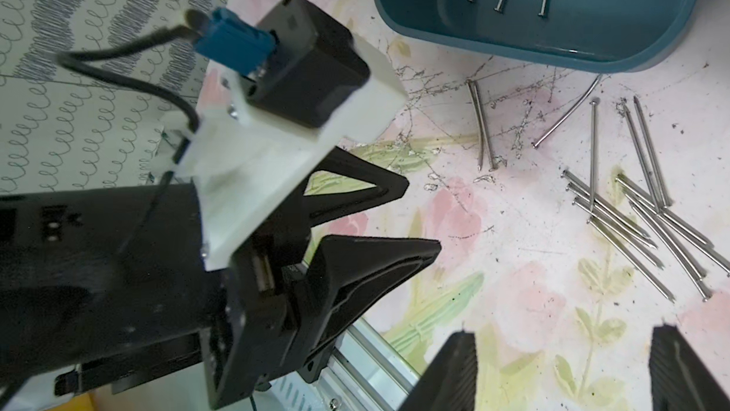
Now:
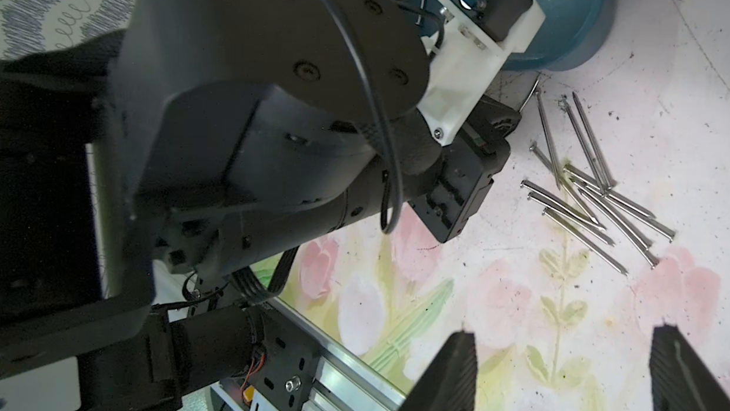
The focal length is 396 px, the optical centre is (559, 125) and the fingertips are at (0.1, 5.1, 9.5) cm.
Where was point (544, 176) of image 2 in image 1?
[592, 182]
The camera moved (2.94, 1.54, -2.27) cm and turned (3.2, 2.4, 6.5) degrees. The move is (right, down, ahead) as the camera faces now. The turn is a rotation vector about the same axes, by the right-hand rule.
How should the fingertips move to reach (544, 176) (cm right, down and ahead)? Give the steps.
In image 1: (592, 182)
Lens distortion: small
Without the rotation = (592, 182) rotated by (-3.2, -2.4, -6.5) degrees = (583, 201)
Parallax in x = 583 - 544 = 39 px
Pixels from centre = 583 - 559 = 24 px
Depth = (focal length · move right - pixels from centre · move ahead) / parallax = (396 · 2.94 - 24 · (-2.27)) / 39 = (1164.24 - (-54.48)) / 39 = 1218.72 / 39 = 31.2 cm
Right of the camera ≈ -1.2 cm
Down from the camera ≈ 3.7 cm
Offset = (right, down, depth) - fingertips = (-1.2, 3.7, 31.2) - (0.1, 5.1, 9.5) = (-1.3, -1.4, 21.7) cm
Between the fingers? no
